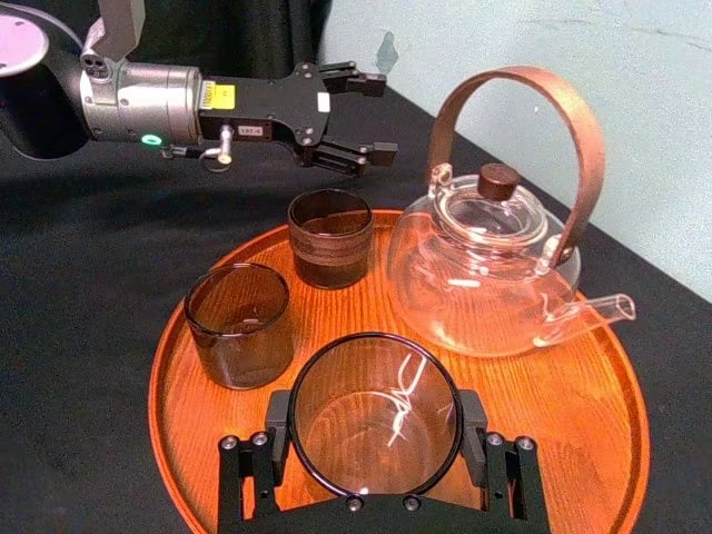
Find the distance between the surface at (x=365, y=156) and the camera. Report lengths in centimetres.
Approximately 33 cm
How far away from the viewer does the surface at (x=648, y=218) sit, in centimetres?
Approximately 42 cm
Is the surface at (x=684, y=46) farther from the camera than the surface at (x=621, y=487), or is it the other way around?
The surface at (x=684, y=46)
